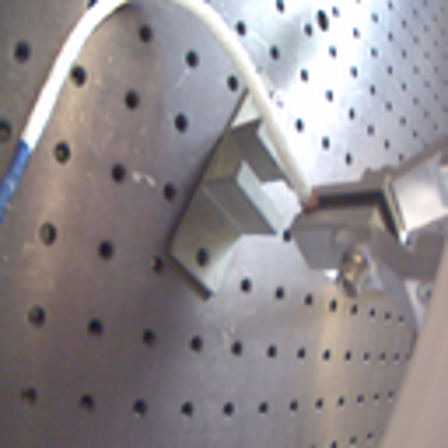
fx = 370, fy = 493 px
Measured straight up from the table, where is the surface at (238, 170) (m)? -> 0.028 meters
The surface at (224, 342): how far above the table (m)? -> 0.000 meters
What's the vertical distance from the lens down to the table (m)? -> 0.145 meters
